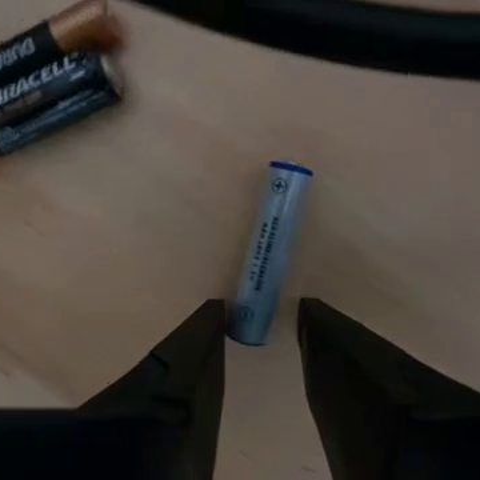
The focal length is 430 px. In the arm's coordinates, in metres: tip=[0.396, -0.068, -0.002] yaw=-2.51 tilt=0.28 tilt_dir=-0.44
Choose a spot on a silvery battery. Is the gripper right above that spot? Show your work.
Silvery battery: pixel (267, 258)
Going straight down, the gripper lands at: (259, 319)
Error right in the image: about 0.002 m
Error up in the image: about 0.017 m
Image right, in the arm's axes = (cos(yaw), sin(yaw)) = (cos(-2.51), sin(-2.51)) = (-0.807, -0.590)
Image up, in the arm's axes = (-sin(yaw), cos(yaw)) = (0.590, -0.807)
Move = error right * image right + error up * image up = 0.002 * (-0.807, -0.590) + 0.017 * (0.590, -0.807) = (0.008, -0.015) m
Target = tip + move = (0.396, -0.068) + (0.008, -0.015) = (0.404, -0.083) m
Length of the move = sqrt(0.008^2 + (-0.015)^2) = 0.017 m
Lined up (within 0.02 m)? 0.017 < 0.02, so yes
